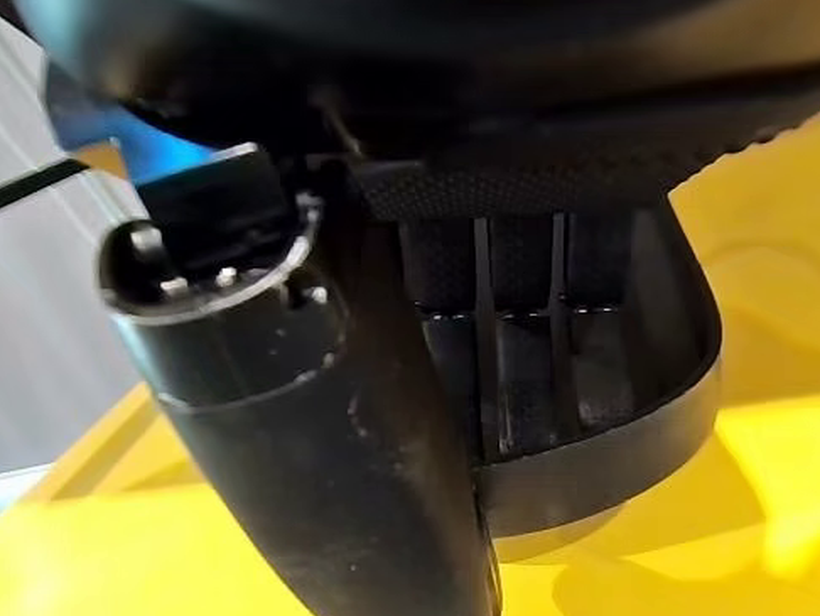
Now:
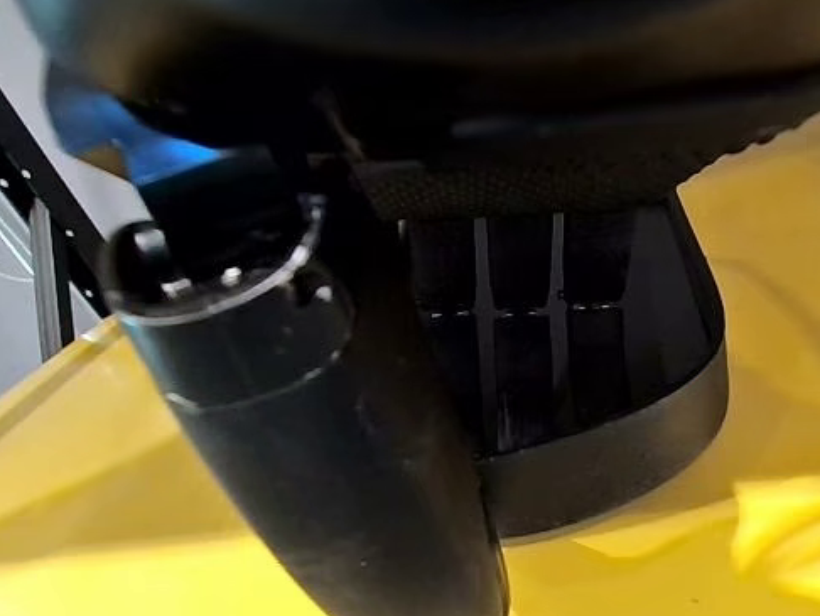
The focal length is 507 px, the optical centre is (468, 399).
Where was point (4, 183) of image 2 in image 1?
hidden
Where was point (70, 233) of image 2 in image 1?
hidden
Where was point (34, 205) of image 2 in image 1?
hidden
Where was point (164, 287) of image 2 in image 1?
on the gripper
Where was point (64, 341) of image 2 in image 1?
hidden
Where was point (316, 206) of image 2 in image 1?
on the gripper
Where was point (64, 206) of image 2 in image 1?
hidden
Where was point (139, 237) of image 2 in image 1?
on the gripper
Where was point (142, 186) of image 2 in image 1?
on the gripper
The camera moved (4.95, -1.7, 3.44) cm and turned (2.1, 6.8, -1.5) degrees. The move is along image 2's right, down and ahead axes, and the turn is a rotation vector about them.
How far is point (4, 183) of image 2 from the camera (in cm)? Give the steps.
In image 1: hidden, so can't triangulate
Estimated depth ≈ 50.0 cm
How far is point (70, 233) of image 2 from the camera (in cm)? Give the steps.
In image 1: hidden, so can't triangulate
Estimated depth ≈ 53.3 cm
